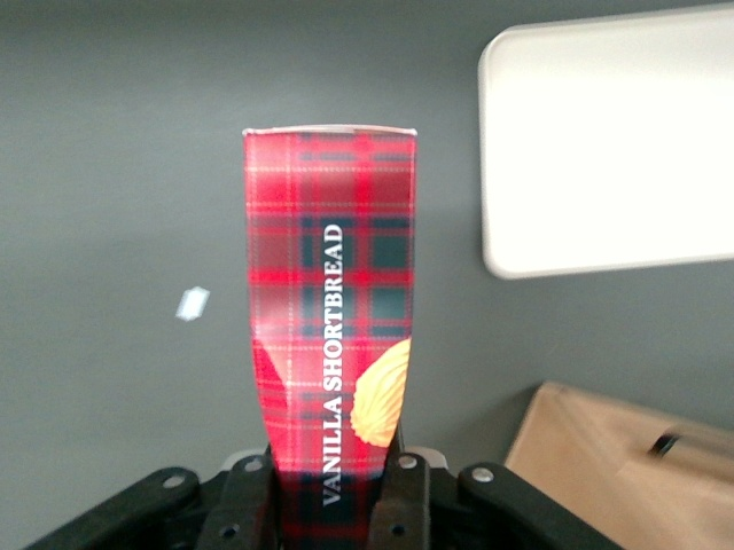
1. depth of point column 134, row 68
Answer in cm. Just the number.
46.5
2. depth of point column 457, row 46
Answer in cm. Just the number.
46.6
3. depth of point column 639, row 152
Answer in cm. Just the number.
49.7
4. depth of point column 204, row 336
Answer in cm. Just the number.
54.8
